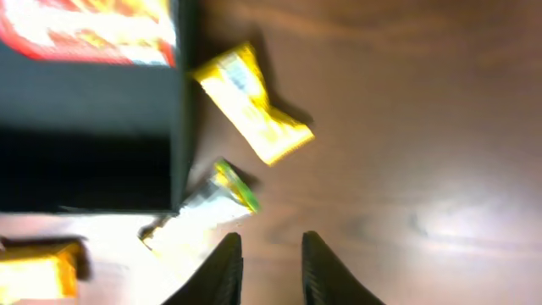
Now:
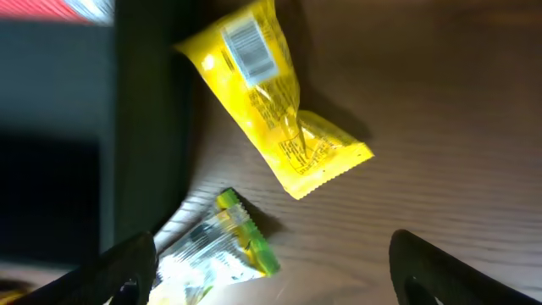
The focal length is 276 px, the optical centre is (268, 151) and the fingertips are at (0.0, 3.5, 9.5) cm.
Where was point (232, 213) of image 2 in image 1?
[225, 173]
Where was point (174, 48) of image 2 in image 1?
[191, 76]
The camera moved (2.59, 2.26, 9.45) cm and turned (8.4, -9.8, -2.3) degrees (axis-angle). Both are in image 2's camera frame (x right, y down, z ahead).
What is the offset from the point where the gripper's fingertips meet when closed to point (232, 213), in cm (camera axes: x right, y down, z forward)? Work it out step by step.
In image 1: (225, 173)
Lens distortion: small
Corrected for the turn = (225, 173) rotated by (-8.4, 9.8, 2.3) degrees = (271, 213)
Disparity in x = 271 − 232 = 39 px
Pixels from centre = 271 − 268 = 3 px
Depth = (focal length × move right − pixels from centre × move ahead) ÷ disparity = (276 × 2.59 − 3 × 9.45) ÷ 39 = (714.84 − 28.35) ÷ 39 = 686.49 ÷ 39 = 17.6 cm
Right of the camera = (x − centre x) × depth ÷ focal length = (232 − 268) × 17.6 ÷ 276 = -2.3 cm
Down from the camera = (y − centre y) × depth ÷ focal length = (213 − 151) × 17.6 ÷ 276 = 4.0 cm
Offset = (right, down, depth) − fingertips = (-2.3, 4.0, 17.6) − (0.0, 3.5, 9.5) = (-2.3, 0.5, 8.1) cm
If I closed now, would that point be between the fingertips? no
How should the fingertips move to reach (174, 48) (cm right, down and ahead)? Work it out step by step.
In image 1: (191, 76)
Lens distortion: small
Corrected for the turn = (191, 76) rotated by (-8.4, 9.8, 2.3) degrees = (244, 118)
Disparity in x = 244 − 174 = 70 px
Pixels from centre = 244 − 268 = -24 px
Depth = (focal length × move right − pixels from centre × move ahead) ÷ disparity = (276 × 2.59 − (-24) × 9.45) ÷ 70 = (714.84 − (-226.8)) ÷ 70 = 941.64 ÷ 70 = 13.5 cm
Right of the camera = (x − centre x) × depth ÷ focal length = (174 − 268) × 13.5 ÷ 276 = -4.6 cm
Down from the camera = (y − centre y) × depth ÷ focal length = (48 − 151) × 13.5 ÷ 276 = -5.0 cm
Offset = (right, down, depth) − fingertips = (-4.6, -5.0, 13.5) − (0.0, 3.5, 9.5) = (-4.6, -8.5, 4.0) cm
If I closed now, would that point be between the fingertips? no
